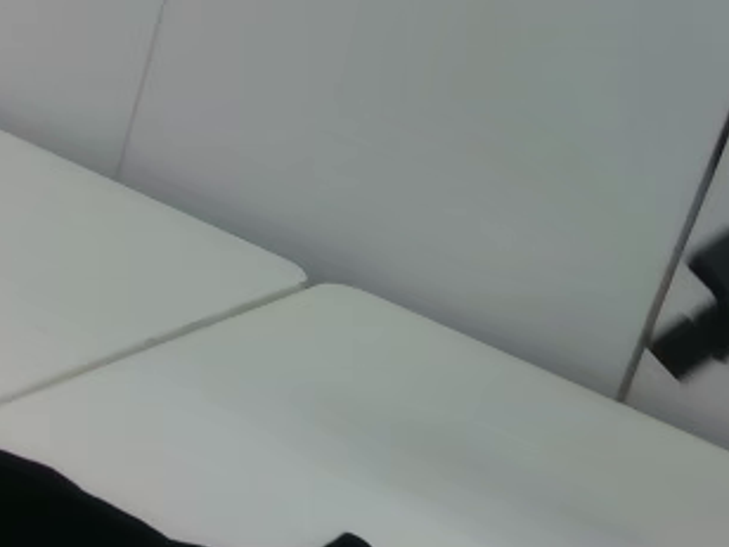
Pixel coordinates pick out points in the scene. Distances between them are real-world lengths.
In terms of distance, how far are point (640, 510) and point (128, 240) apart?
0.344 metres

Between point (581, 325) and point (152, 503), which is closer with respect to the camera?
point (152, 503)

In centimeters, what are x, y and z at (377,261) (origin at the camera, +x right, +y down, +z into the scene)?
(0.9, -0.8, 94.5)

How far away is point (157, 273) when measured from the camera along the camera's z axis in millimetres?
838

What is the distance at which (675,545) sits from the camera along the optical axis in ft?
2.348

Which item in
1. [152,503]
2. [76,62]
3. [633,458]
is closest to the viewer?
[152,503]

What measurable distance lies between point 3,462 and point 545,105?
1.495ft

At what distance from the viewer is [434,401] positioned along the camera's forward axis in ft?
2.594

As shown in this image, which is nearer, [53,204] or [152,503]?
[152,503]

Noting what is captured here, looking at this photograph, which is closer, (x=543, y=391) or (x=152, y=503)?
(x=152, y=503)

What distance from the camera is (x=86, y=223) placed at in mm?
883

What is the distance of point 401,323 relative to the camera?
0.902 meters

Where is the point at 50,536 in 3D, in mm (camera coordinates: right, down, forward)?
(-112, 94, 514)

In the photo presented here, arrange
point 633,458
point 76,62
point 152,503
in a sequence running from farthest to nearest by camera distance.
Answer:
point 76,62
point 633,458
point 152,503

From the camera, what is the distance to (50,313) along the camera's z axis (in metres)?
0.732

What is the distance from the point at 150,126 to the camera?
98.3 centimetres

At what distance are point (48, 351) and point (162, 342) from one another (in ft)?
0.247

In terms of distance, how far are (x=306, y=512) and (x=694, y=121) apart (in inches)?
14.90

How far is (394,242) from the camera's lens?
93.8 cm

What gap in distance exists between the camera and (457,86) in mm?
904

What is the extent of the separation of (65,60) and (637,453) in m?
0.472

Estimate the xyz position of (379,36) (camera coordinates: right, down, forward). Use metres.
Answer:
(0.010, -0.151, 0.916)

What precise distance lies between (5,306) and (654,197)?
393 mm
